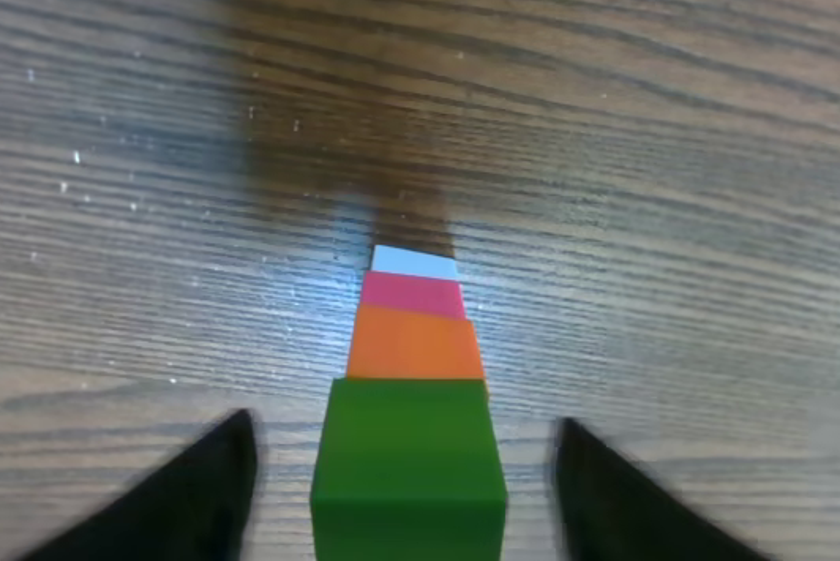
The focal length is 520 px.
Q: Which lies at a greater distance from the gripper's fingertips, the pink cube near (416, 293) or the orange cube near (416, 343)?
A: pink cube
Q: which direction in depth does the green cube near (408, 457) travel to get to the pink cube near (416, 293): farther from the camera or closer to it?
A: farther
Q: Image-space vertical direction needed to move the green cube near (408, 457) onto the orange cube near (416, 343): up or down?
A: up
